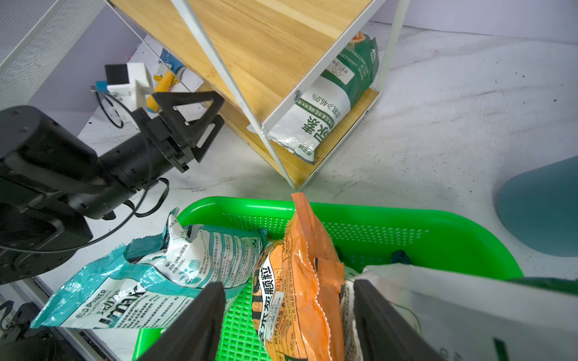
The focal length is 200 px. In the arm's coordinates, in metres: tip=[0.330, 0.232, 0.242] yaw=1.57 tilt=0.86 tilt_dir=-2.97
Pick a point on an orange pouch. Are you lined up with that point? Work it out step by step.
Orange pouch: at (300, 265)
Going straight down, the gripper lands at: (304, 280)
Gap right in the image ~ -0.003 m
Gap up in the image ~ 0.010 m
Image right, in the arm's axes = (cos(yaw), sin(yaw)) = (cos(1.57), sin(1.57)) = (0.001, 1.000)
Image up, in the arm's axes = (-sin(yaw), cos(yaw)) = (-1.000, 0.001)
Move = gap right * image right + gap up * image up = -0.003 * (0.001, 1.000) + 0.010 * (-1.000, 0.001) = (-0.010, -0.003) m
Goal = tip + move = (0.330, 0.232) + (-0.010, -0.003) = (0.320, 0.229) m
Distance to move = sqrt((-0.010)**2 + (-0.003)**2) = 0.010 m
Lined up (within 0.02 m)? 0.010 < 0.02, so yes
